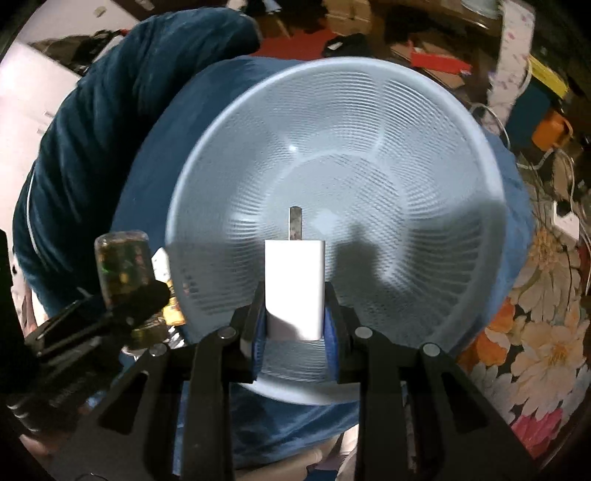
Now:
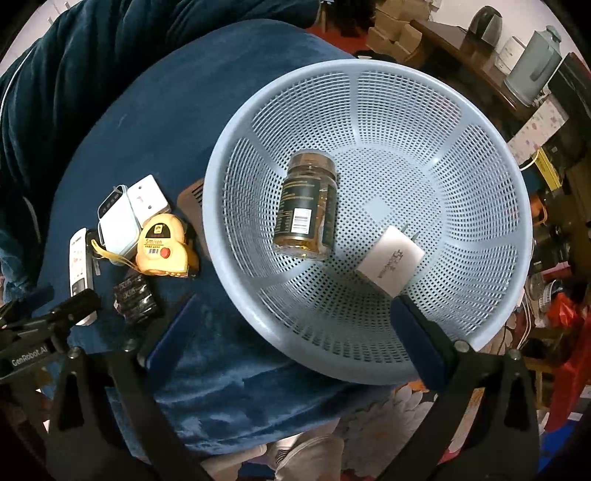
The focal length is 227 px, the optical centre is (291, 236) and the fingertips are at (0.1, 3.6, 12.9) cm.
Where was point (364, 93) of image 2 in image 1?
[278, 112]
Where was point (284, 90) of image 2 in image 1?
[205, 152]
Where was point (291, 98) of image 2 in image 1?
[216, 153]
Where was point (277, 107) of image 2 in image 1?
[207, 168]
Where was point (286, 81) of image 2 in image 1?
[204, 144]
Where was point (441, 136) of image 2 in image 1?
[371, 111]
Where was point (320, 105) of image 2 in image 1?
[245, 144]
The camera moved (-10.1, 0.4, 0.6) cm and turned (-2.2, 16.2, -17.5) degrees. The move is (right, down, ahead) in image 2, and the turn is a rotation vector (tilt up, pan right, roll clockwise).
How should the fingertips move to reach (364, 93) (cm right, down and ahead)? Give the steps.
Same point in image 1: (278, 112)
Lens distortion: too large to triangulate
Depth ≈ 18.5 cm
Right of the camera ≈ 7.2 cm
Down from the camera ≈ -14.1 cm
From the fingertips = (right, down, depth) - fingertips = (7.2, -14.1, 18.5) - (0.1, 3.6, 12.9) = (7.1, -17.7, 5.6) cm
Between the fingers? no
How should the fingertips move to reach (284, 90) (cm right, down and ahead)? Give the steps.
Same point in image 1: (205, 152)
Lens distortion: large, but it mostly cancels out here
With the camera's turn undone = (205, 152) rotated by (2.2, -16.2, 17.5) degrees = (157, 92)
Disparity in x = 157 - 284 = -127 px
Pixels from centre = 157 - 291 = -134 px
Depth = (focal length * move right - pixels from centre * move ahead) / disparity = (227 * (-10.1) - (-134) * 0.6) / (-127) = (-2292.7 - (-80.4)) / (-127) = -2212.3 / (-127) = 17.4 cm
Right of the camera ≈ -0.7 cm
Down from the camera ≈ -13.0 cm
From the fingertips = (right, down, depth) - fingertips = (-0.7, -13.0, 17.4) - (0.1, 3.6, 12.9) = (-0.8, -16.6, 4.5) cm
Between the fingers? no
